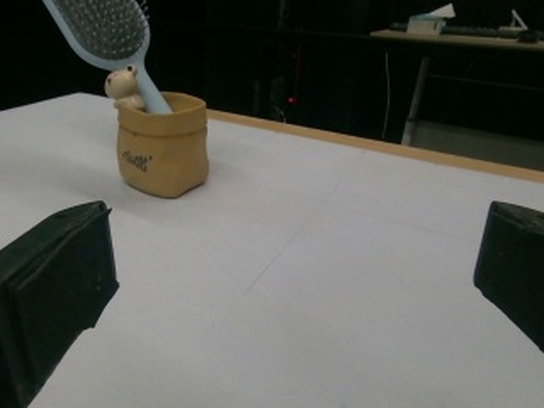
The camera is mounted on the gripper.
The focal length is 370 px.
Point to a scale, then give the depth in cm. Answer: scale not found
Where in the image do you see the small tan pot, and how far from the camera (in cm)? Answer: <160, 147>, 30.3 cm
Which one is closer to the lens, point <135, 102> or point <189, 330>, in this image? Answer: point <189, 330>
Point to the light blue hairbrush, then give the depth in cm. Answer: <102, 34>, 30.8 cm
